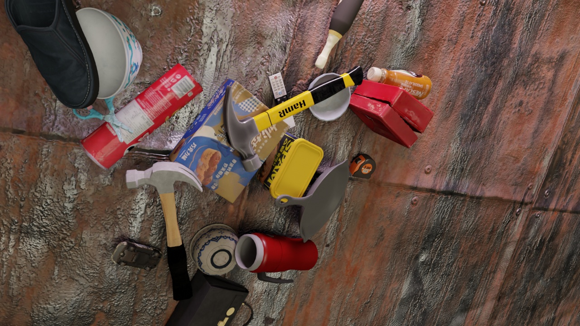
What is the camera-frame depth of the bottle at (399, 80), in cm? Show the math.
Edges: (370, 67), (430, 91)
True size across the view: about 15.3 cm
Apparent size = sqrt((430 - 370)^2 + (91 - 67)^2) = 65 px
Focal length: about 420 px
Distance from the camera = focal length * true size / apparent size = 420 * 15.3 / 65 = 98.9 cm
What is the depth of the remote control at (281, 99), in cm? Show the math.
Edges: (274, 74), (290, 127)
True size across the view: about 12.1 cm
Apparent size = sqrt((290 - 274)^2 + (127 - 74)^2) = 55 px
Distance from the camera = focal length * true size / apparent size = 420 * 12.1 / 55 = 92.4 cm
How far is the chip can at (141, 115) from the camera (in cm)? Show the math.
Edges: (89, 158), (192, 76)
True size across the view: about 24.3 cm
Apparent size = sqrt((192 - 89)^2 + (158 - 76)^2) = 132 px
Distance from the camera = focal length * true size / apparent size = 420 * 24.3 / 132 = 77.3 cm
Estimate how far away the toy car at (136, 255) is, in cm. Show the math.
Edges: (114, 251), (159, 260)
True size across the view: about 9.6 cm
Apparent size = sqrt((159 - 114)^2 + (260 - 251)^2) = 46 px
Distance from the camera = focal length * true size / apparent size = 420 * 9.6 / 46 = 87.7 cm
